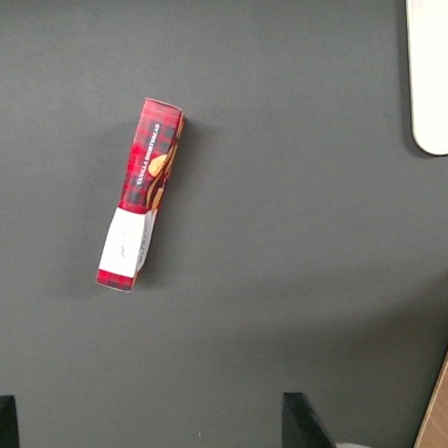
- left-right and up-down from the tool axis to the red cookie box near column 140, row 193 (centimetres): left: 3; up: 6
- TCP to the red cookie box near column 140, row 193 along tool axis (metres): 0.34
